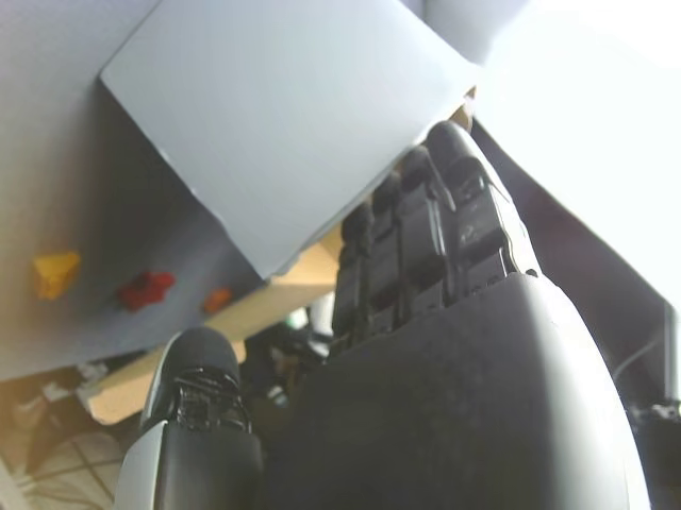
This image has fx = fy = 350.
Looking through the camera, the surface at <70, 55> is about 0.185 m away.
Measured from the camera, the surface at <9, 491> is 0.473 m away.
Between the surface at <299, 154> and the surface at <17, 243>, the nearer to the camera turns out to be the surface at <299, 154>.
The picture puts the surface at <150, 54> at a depth of 0.194 m.
Of the surface at <218, 303> and the surface at <459, 67>, the one farther from the camera is the surface at <218, 303>.
Taking depth into account, the surface at <218, 303> and the surface at <299, 154> are 0.486 m apart.
